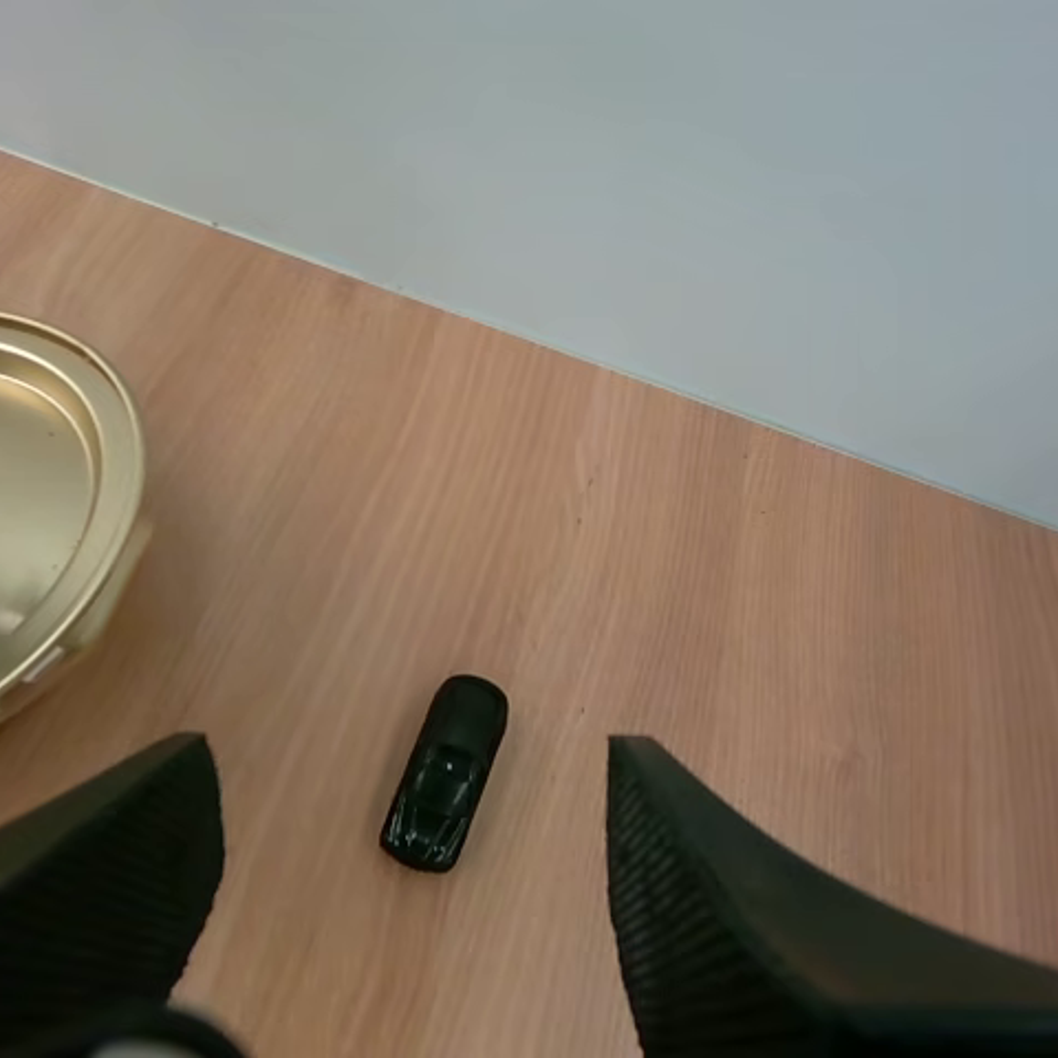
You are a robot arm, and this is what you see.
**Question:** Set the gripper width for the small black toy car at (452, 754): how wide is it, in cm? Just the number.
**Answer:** 2.7

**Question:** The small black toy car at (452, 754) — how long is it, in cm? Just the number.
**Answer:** 6.7

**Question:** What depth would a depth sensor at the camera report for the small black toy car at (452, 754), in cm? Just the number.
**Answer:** 29.1

